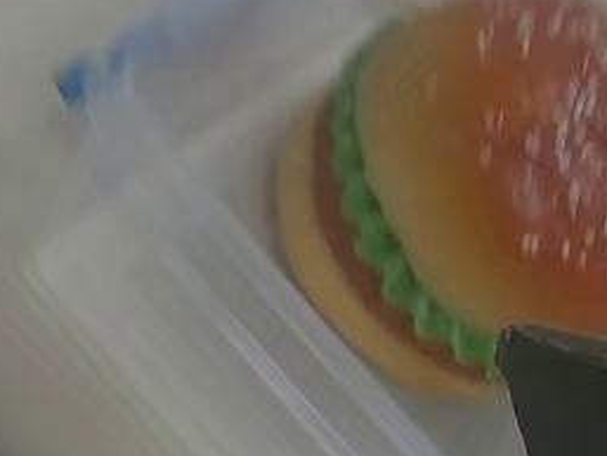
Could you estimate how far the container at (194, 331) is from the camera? 19.2 cm.
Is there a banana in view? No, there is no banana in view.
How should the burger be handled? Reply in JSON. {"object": "burger", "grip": "gentle", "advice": "Grasp it by opposite sides and avoid squeezing hard, as it may be soft."}
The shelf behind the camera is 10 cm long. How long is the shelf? The shelf is 10 cm long.
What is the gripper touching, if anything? The dark gripper tip at the lower right is right by the toy-like burger, but it isn't clear whether they are touching.
